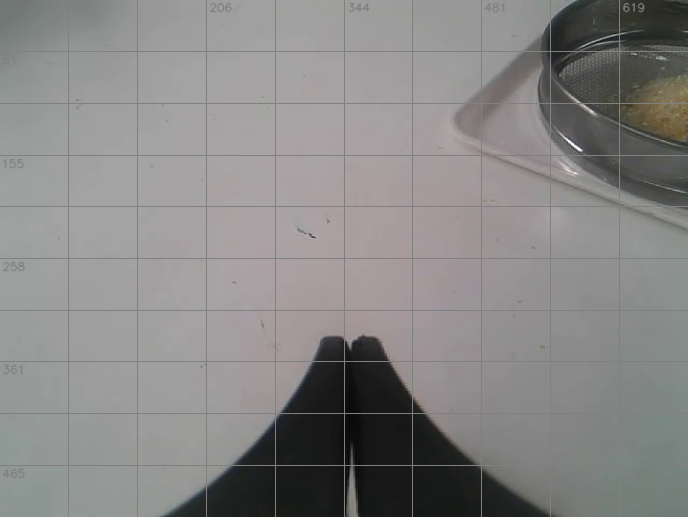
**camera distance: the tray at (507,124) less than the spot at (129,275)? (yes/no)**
no

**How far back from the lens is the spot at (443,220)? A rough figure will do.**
32 cm

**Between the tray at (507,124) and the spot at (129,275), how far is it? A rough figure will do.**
28 cm

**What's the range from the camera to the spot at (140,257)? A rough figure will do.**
31 cm

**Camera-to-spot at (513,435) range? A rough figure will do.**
22 cm

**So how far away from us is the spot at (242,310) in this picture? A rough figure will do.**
28 cm

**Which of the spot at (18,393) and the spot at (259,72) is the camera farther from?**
the spot at (259,72)

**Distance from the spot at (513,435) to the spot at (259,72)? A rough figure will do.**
36 cm

